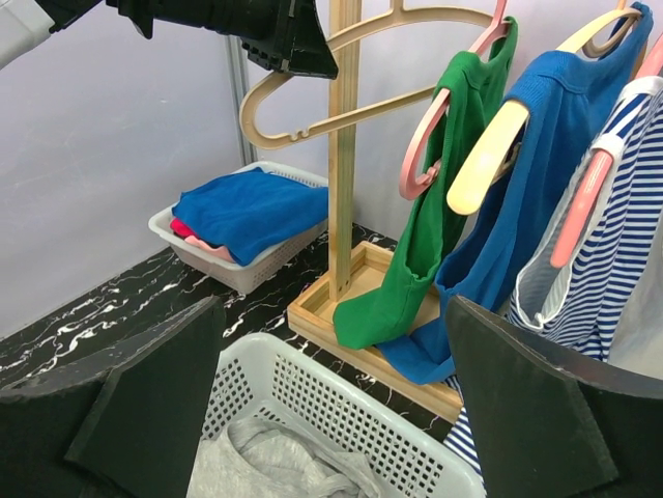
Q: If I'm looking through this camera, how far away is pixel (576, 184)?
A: 289 millimetres
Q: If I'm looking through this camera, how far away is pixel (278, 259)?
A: 789 millimetres
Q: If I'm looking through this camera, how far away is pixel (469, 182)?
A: 277 millimetres
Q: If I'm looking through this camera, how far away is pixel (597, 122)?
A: 316 millimetres
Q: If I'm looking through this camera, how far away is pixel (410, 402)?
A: 592 millimetres
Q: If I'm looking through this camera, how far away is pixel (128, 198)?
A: 839 millimetres
